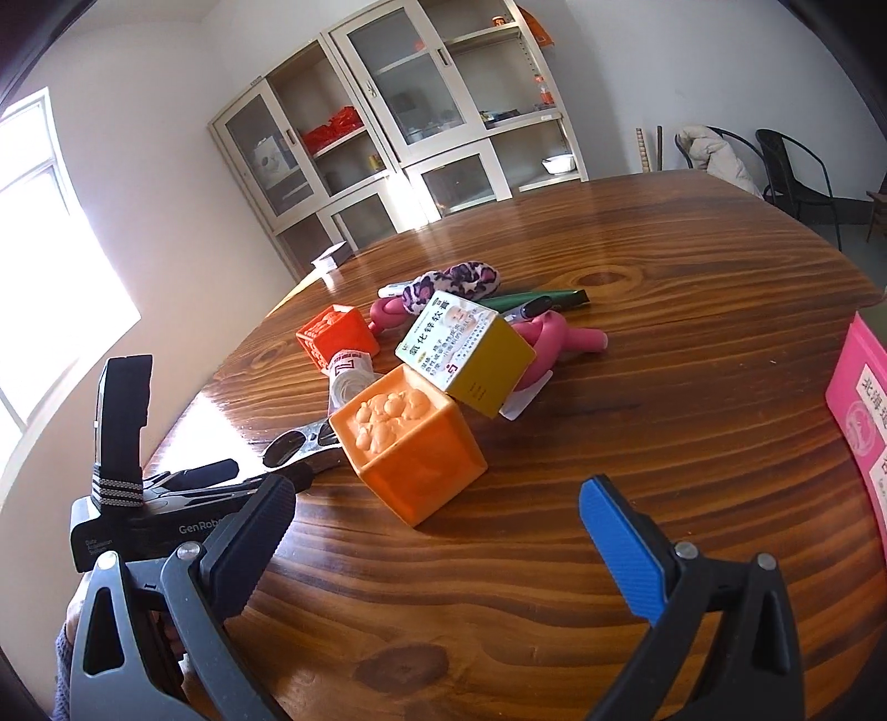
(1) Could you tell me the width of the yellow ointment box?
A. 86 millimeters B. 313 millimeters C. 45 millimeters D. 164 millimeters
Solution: C.
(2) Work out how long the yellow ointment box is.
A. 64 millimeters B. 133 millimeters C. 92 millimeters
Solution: A.
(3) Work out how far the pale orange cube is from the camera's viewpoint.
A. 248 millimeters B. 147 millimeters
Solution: B.
